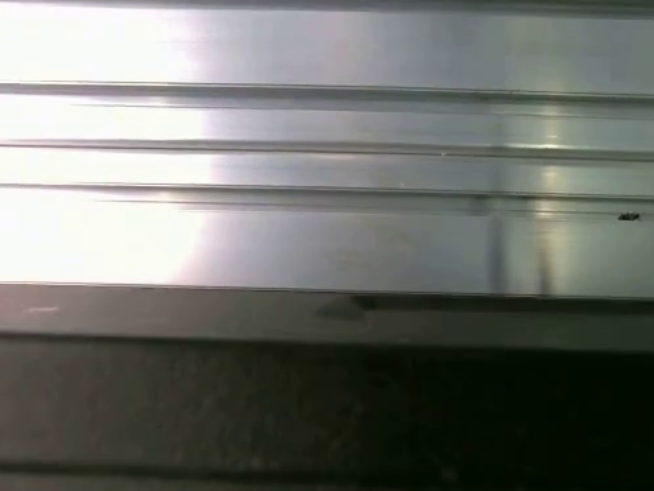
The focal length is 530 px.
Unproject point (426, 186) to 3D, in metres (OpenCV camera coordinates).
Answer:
(0.041, -0.024, 0.214)

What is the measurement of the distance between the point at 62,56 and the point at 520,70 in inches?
7.09

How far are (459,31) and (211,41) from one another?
97 millimetres

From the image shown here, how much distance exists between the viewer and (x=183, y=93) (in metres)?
0.213

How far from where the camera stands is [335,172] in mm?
214

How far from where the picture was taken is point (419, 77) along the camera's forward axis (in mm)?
207

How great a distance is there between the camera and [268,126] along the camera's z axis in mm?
213

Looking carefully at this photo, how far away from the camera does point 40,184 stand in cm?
22.0

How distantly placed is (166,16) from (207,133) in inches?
1.88

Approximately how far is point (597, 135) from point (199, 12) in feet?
0.540

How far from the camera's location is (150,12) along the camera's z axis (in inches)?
8.43

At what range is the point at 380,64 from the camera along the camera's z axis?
208 millimetres

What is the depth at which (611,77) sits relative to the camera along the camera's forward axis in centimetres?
20.2

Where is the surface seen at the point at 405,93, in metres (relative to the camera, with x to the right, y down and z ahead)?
(0.031, -0.059, 0.207)

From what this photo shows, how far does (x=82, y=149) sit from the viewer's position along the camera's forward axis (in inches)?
8.62

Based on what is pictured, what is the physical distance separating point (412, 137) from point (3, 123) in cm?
16.4

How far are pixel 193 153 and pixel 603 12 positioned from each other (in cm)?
17.1

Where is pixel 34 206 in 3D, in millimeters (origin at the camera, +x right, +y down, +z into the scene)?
(-119, -16, 221)
